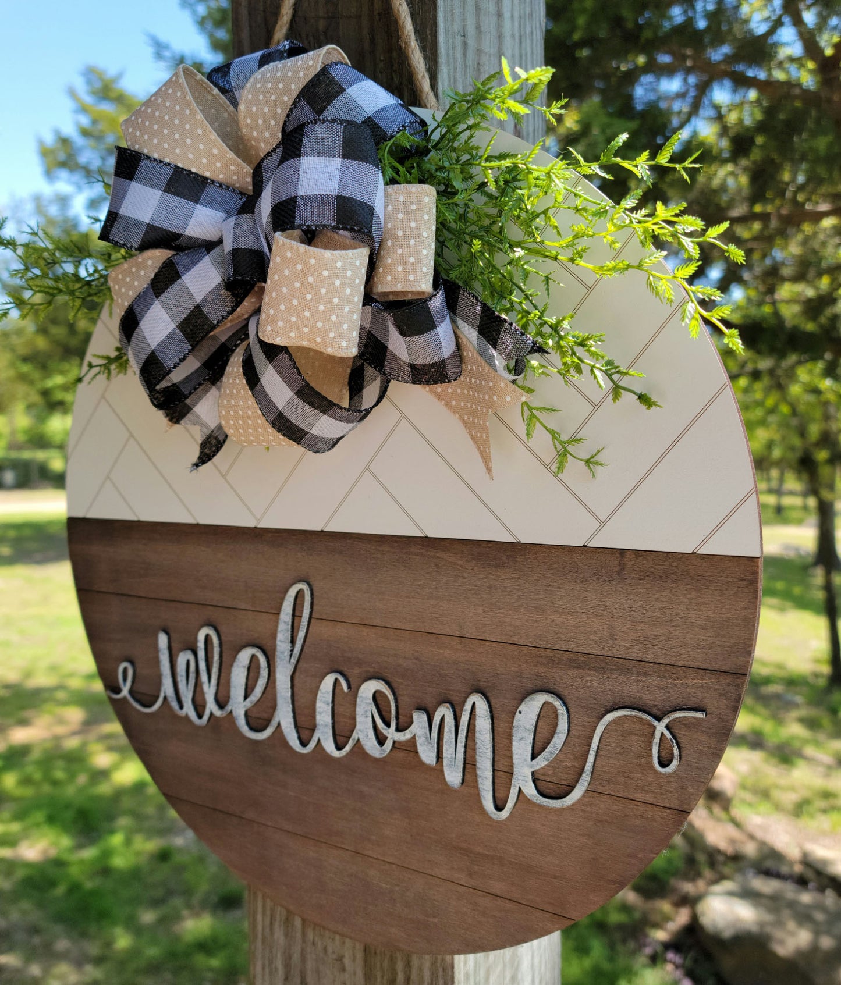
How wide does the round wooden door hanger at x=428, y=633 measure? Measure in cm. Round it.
48 centimeters
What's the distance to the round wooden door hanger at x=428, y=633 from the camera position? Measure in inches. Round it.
24 inches
